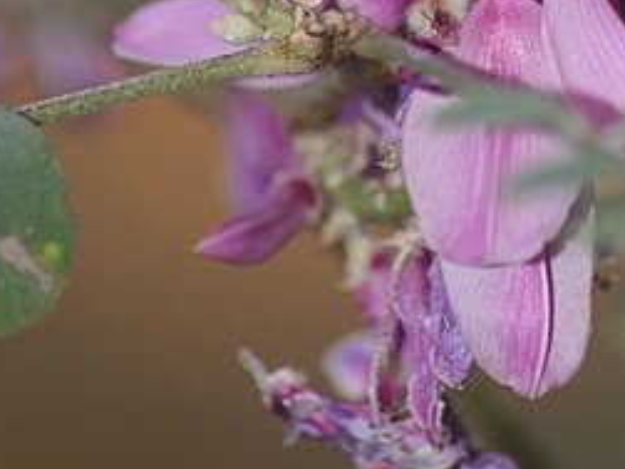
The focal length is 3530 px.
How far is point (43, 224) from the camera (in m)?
0.150
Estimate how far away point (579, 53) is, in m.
0.150
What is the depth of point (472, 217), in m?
0.148
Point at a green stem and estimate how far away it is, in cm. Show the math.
Location: (177, 80)
Edge pixels: (21, 112), (318, 50)
Size in pixels = √((318 - 21)² + (112 - 50)²) = 303 px
Real size ≈ 1.3 cm
Depth = focal length × real size / size in pixels = 3530 × 1.3 / 303 = 15.1 cm
